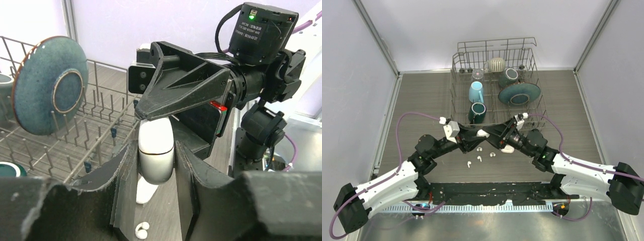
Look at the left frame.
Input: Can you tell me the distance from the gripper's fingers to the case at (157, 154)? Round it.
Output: 3 centimetres
